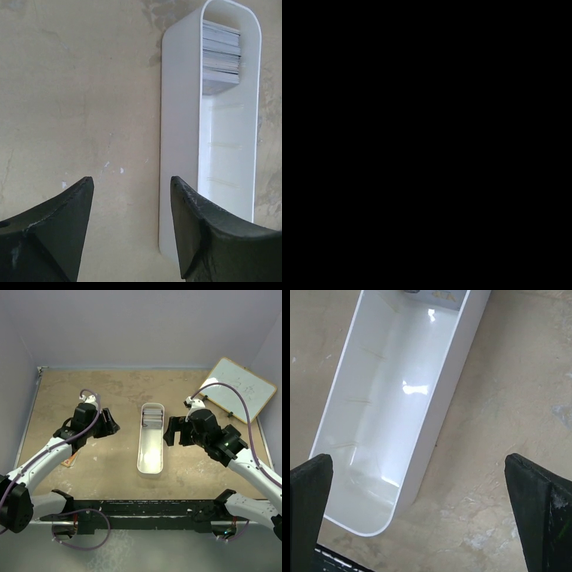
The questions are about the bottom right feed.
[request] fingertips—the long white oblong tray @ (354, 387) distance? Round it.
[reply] About 19 centimetres.
